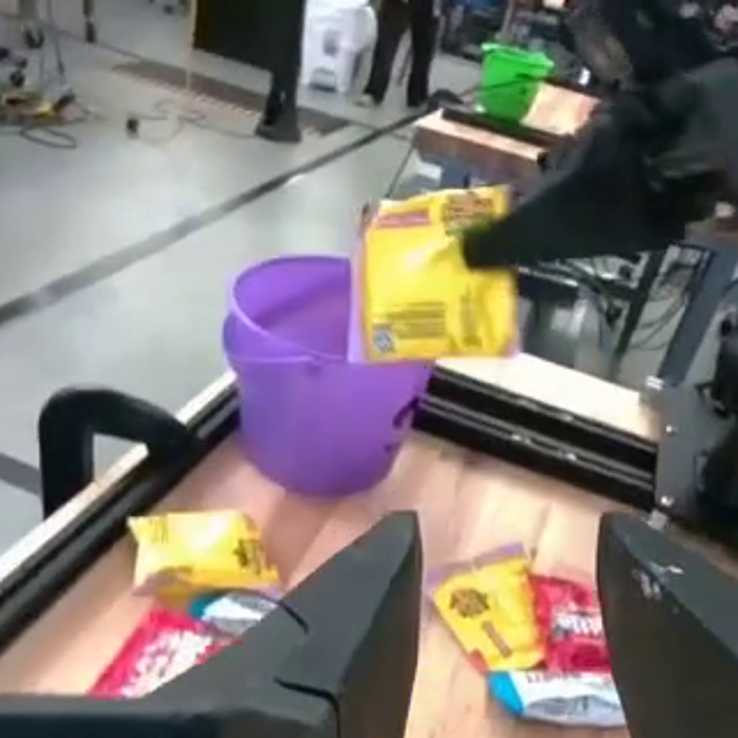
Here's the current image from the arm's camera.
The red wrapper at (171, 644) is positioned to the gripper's left.
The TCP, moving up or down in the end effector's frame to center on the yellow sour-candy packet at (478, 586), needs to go 193 mm down.
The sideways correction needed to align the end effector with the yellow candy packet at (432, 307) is 18 mm to the left.
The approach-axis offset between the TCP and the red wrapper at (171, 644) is 213 mm.
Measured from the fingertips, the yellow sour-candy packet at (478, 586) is 353 mm away.
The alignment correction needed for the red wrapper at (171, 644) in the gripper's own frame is 149 mm to the left and 175 mm down.
